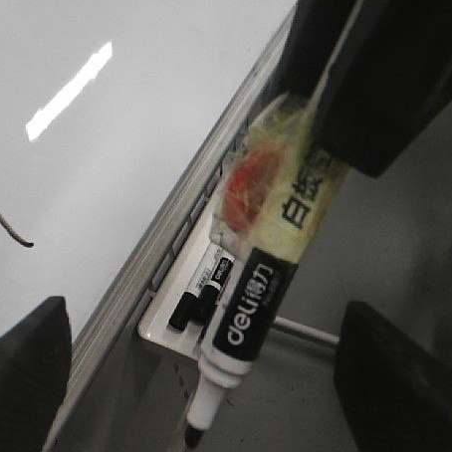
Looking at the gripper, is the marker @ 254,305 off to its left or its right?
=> I'd say right.
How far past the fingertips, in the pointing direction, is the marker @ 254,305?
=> About 1.6 cm.
